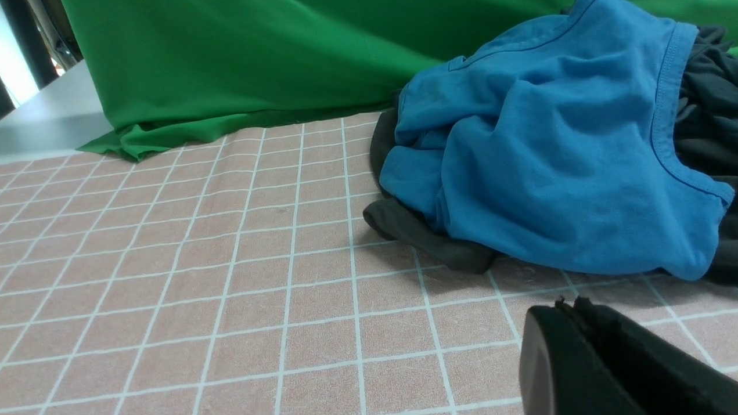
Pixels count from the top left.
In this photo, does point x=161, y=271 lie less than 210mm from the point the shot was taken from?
No.
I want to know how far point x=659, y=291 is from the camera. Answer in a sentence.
The depth of point x=659, y=291 is 335mm.
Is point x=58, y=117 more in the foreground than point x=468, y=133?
No.
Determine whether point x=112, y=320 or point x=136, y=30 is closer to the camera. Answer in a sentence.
Point x=112, y=320 and point x=136, y=30 differ in depth, and the closer of them is point x=112, y=320.
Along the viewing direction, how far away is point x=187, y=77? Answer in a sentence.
From where the picture was taken, point x=187, y=77 is about 633mm away.
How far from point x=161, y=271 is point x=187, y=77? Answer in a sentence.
The straight-line distance between point x=187, y=77 and point x=161, y=271 is 298mm.
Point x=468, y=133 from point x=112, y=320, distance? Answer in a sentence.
The distance from point x=468, y=133 to point x=112, y=320 is 291mm.
